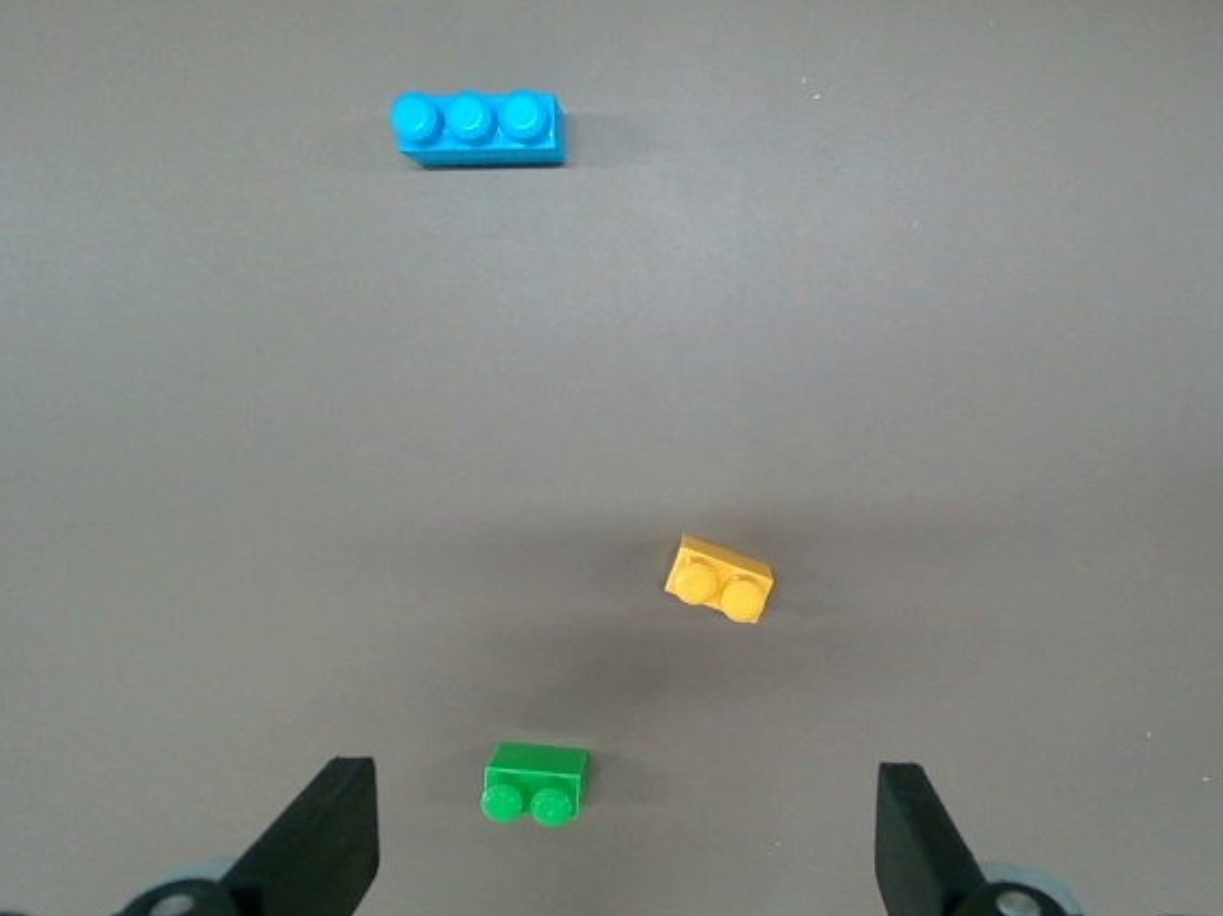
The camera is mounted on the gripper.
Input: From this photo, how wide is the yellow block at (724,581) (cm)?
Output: 3.9cm.
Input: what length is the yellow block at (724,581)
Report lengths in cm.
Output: 5.9cm.
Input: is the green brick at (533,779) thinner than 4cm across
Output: No.
